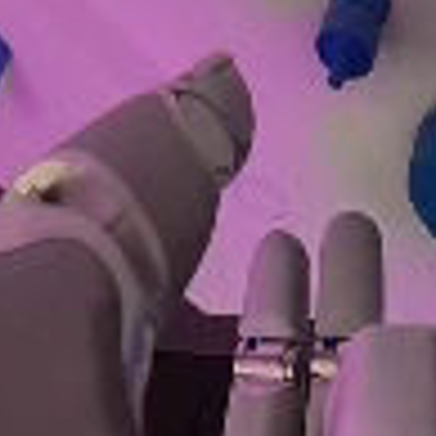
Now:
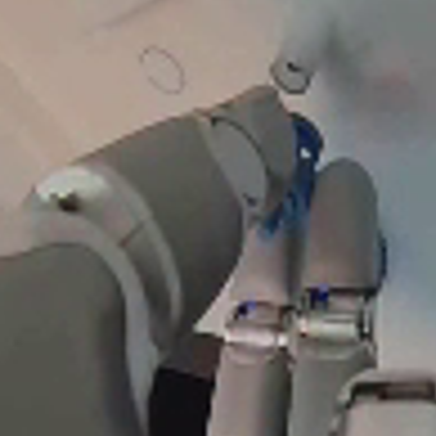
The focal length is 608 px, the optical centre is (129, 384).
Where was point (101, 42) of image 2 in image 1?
out of view
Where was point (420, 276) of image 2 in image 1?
out of view
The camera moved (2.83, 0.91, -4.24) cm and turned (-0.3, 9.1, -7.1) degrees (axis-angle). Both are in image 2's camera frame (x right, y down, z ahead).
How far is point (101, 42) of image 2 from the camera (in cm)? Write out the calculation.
In image 1: out of view, so can't triangulate
Estimated depth: about 16.9 cm
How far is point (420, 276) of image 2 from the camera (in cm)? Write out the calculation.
In image 1: out of view, so can't triangulate
Estimated depth: about 17.0 cm
